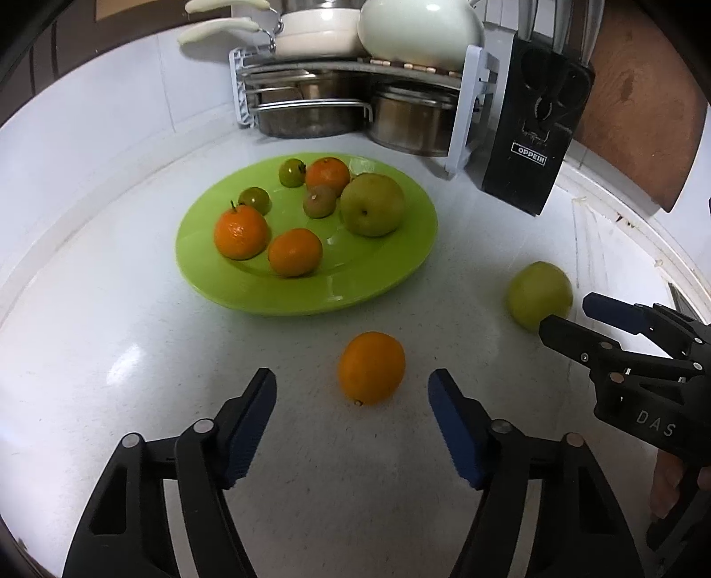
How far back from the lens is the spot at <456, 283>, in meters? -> 0.193 meters
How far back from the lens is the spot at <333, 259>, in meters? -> 0.195 meters
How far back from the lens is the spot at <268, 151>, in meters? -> 0.338 meters
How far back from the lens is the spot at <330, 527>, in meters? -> 0.098 meters
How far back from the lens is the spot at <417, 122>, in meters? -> 0.296 meters
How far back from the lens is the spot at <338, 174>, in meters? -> 0.225 meters
